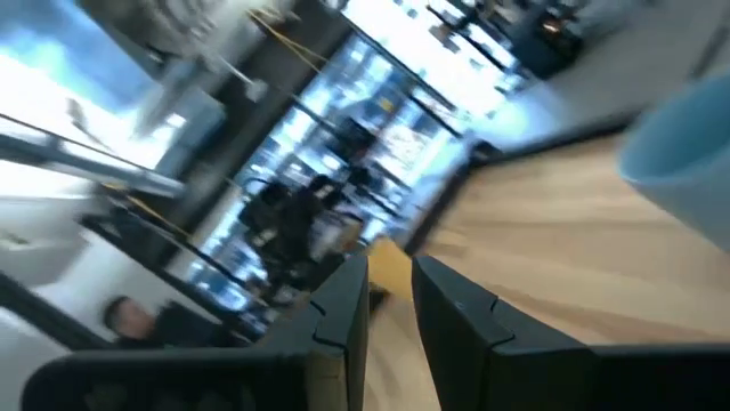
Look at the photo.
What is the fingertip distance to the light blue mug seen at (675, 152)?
approximately 10.3 inches

